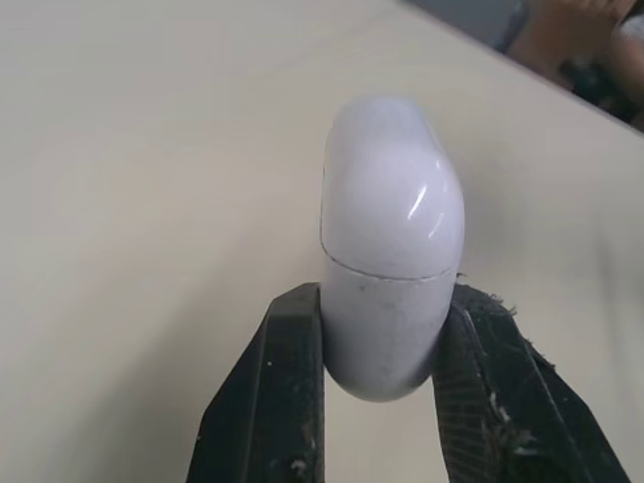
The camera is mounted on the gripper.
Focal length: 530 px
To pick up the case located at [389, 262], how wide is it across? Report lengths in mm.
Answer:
around 20 millimeters
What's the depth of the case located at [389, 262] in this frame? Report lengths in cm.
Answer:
around 7.1 centimeters
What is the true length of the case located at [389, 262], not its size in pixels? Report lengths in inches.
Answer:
around 1.9 inches
